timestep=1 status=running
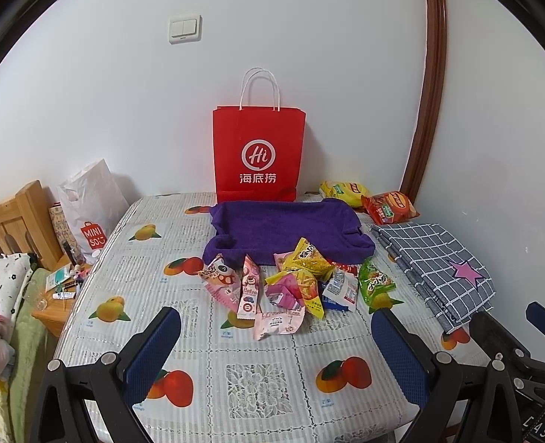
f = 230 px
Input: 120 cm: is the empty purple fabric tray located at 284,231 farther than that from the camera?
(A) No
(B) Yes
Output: A
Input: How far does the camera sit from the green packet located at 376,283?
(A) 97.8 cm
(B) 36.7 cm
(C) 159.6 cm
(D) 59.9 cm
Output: B
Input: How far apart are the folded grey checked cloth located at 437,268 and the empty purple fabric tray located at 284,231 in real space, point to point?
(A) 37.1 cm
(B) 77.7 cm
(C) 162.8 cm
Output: A
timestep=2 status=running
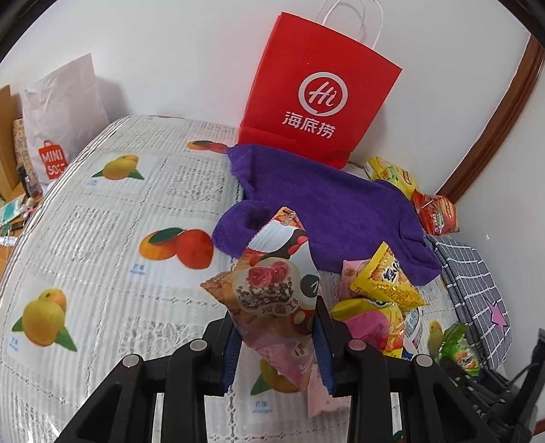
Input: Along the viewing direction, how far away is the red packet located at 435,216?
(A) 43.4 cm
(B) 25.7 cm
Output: A
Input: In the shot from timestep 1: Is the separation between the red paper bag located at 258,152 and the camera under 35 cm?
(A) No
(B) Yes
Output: A
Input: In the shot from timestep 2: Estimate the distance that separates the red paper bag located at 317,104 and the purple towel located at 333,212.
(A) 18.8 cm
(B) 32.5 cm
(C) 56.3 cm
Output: A
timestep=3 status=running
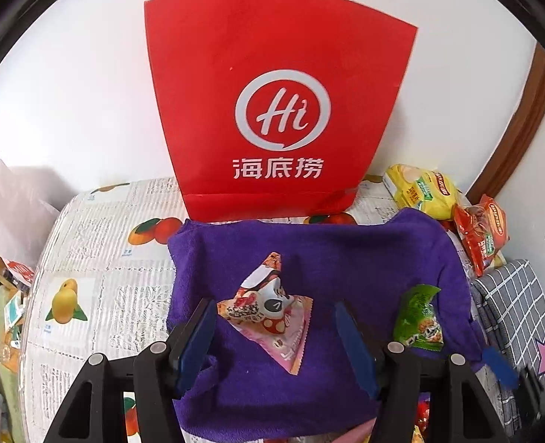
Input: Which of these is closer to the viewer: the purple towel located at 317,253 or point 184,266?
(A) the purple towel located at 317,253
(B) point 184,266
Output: B
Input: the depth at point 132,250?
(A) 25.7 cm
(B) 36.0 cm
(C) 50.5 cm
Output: A
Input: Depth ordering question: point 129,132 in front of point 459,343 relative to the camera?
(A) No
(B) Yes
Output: A
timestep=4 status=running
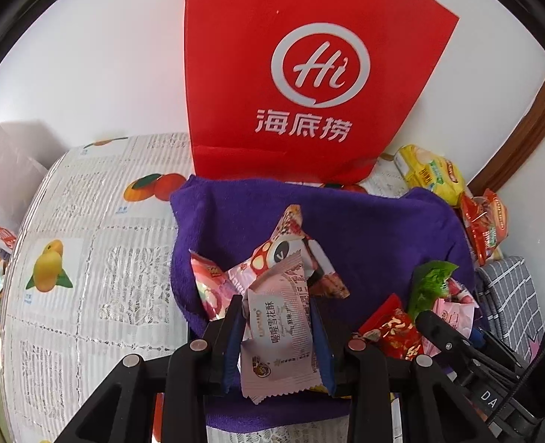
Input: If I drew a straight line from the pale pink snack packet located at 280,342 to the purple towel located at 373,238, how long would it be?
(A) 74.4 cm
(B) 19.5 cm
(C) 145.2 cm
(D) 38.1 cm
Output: B
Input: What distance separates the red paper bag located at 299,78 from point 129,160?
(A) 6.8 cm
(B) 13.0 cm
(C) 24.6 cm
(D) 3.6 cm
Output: C
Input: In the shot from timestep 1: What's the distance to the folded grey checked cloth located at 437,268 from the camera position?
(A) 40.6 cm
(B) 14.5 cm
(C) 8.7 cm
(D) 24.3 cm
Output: A
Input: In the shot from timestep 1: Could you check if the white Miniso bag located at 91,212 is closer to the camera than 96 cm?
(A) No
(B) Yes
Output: B
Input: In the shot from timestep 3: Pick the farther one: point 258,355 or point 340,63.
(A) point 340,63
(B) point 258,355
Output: B
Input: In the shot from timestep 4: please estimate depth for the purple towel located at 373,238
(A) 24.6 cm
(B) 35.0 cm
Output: A
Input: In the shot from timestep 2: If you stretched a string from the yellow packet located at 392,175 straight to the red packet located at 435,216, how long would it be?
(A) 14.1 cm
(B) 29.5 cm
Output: A
